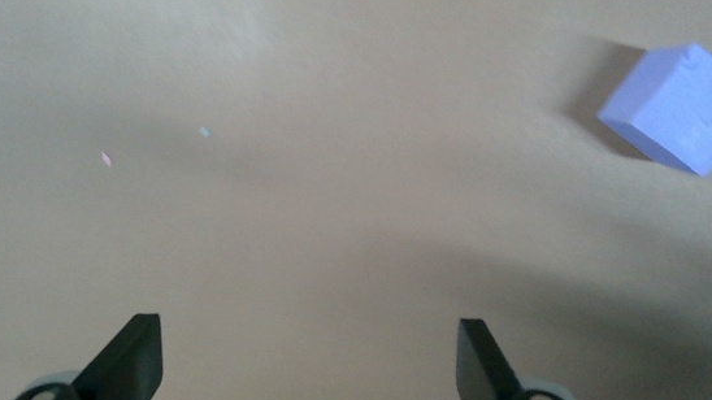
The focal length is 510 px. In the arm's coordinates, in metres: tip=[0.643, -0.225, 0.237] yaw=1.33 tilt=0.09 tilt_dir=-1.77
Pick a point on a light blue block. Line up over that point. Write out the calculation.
Light blue block: pixel (682, 108)
Spot straight below the gripper: (356, 203)
Gap right in the picture ≈ 0.211 m
Gap up in the picture ≈ 0.071 m
Picture right, in the arm's axes = (cos(yaw), sin(yaw)) = (cos(1.33), sin(1.33)) = (0.238, 0.971)
Picture up, in the arm's axes = (-sin(yaw), cos(yaw)) = (-0.971, 0.238)
Move = gap right × picture right + gap up × picture up = 0.211 × (0.238, 0.971) + 0.071 × (-0.971, 0.238) = (-0.019, 0.222) m
Goal = tip + move = (0.643, -0.225) + (-0.019, 0.222) = (0.624, -0.003) m
Length of the move = √((-0.019)² + 0.222²) = 0.223 m
Lined up to begin with (within 0.02 m)? 0.223 ≥ 0.02, so no
